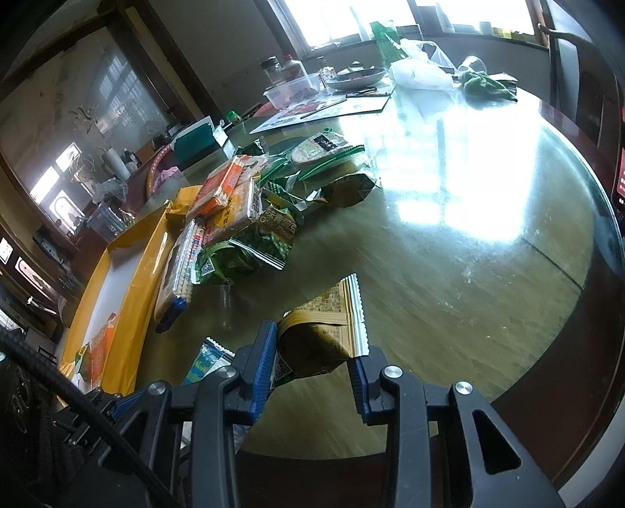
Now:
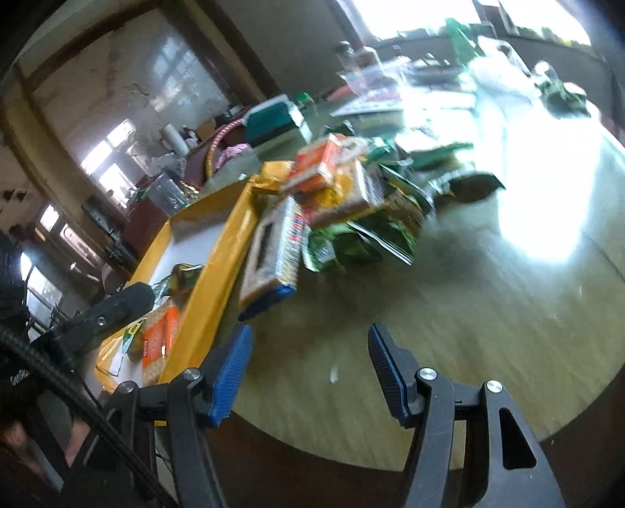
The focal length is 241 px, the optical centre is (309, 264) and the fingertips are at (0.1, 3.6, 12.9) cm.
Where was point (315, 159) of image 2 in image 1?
[217, 182]
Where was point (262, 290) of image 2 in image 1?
[166, 304]
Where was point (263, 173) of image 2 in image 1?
[177, 199]
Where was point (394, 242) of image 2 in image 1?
[267, 252]
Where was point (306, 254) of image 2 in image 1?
[193, 271]
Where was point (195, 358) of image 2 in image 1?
[126, 368]
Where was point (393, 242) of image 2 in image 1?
[267, 252]
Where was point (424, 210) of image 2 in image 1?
[296, 219]
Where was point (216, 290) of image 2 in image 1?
[140, 309]
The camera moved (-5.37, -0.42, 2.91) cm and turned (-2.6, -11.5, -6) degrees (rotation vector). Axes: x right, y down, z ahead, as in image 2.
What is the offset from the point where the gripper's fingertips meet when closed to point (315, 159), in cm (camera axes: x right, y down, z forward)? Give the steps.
In image 1: (217, 182)
Lens distortion: too large to triangulate
Depth ~ 24.8 cm
Right of the camera ~ 0.7 cm
Down from the camera ~ -11.6 cm
Offset = (right, down, depth) - fingertips = (0.7, -11.6, 24.8) - (0.1, 3.6, 12.9) = (0.6, -15.2, 11.9) cm
Between the fingers? no
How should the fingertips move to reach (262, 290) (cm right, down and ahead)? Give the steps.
In image 1: (166, 304)
Lens distortion: too large to triangulate
Depth ~ 17.4 cm
Right of the camera = (x - centre x) * depth / focal length = (262 - 309) * 17.4 / 241 = -3.4 cm
Down from the camera = (y - centre y) * depth / focal length = (290 - 264) * 17.4 / 241 = 1.9 cm
Offset = (right, down, depth) - fingertips = (-3.4, 1.9, 17.4) - (0.1, 3.6, 12.9) = (-3.5, -1.7, 4.5) cm
Between the fingers? no
